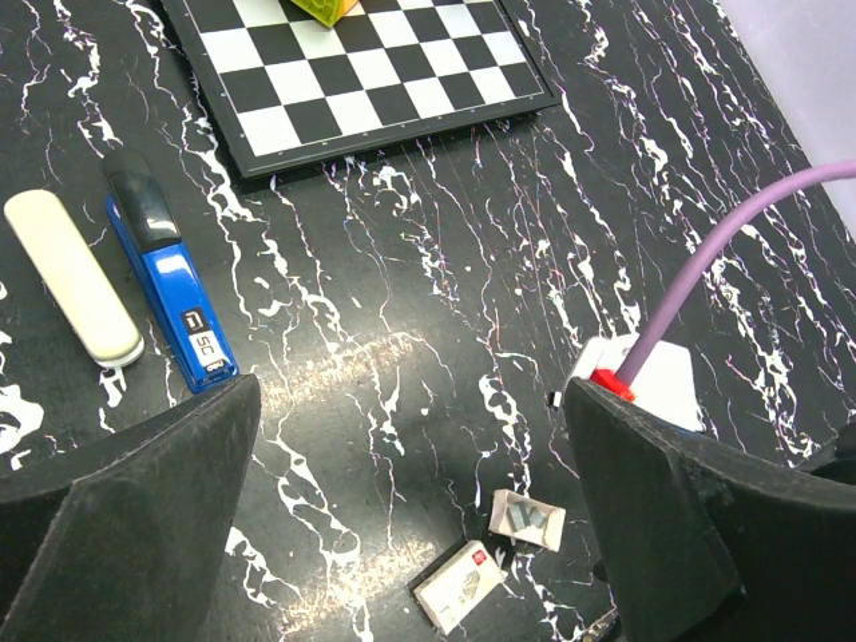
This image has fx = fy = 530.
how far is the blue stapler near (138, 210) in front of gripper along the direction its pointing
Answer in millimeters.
About 162 millimeters

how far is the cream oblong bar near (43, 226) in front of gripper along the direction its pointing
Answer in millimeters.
About 145 millimeters

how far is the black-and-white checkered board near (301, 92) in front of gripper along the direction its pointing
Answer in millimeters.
About 314 millimeters

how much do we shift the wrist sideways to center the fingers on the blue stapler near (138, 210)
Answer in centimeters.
Left by 16 centimeters

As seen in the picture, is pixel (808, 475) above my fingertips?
No

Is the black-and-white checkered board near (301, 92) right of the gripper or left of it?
Left

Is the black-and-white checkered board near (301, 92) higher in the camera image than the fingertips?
Yes

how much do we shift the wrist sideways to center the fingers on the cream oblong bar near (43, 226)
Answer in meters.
Left by 0.21 meters

